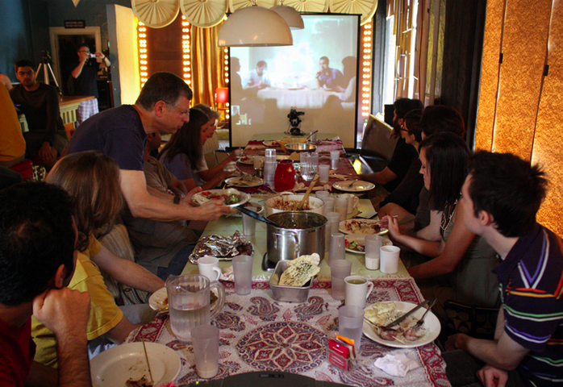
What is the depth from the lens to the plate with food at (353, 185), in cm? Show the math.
Edges: (333, 187), (374, 184)
Actual size across the view ≈ 28.6 cm
Apparent size = √((374 - 333)² + (187 - 184)²) = 41 px
Focal length ≈ 440 px
Depth = focal length · actual size / apparent size = 440 · 28.6 / 41 = 306.9 cm
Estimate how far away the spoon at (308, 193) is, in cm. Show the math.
Edges: (318, 174), (299, 208)
Actual size across the view ≈ 18.4 cm
Apparent size = √((318 - 299)² + (208 - 174)²) = 39 px
Depth = focal length · actual size / apparent size = 440 · 18.4 / 39 = 207.6 cm
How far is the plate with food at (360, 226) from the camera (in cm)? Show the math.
Edges: (338, 228), (388, 229)
Actual size across the view ≈ 24.1 cm
Apparent size = √((388 - 338)² + (229 - 228)²) = 50 px
Depth = focal length · actual size / apparent size = 440 · 24.1 / 50 = 212.1 cm
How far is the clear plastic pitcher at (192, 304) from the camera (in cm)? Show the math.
Edges: (189, 274), (189, 342)
Actual size across the view ≈ 19.7 cm
Apparent size = 342 - 274 = 68 px
Depth = focal length · actual size / apparent size = 440 · 19.7 / 68 = 127.5 cm
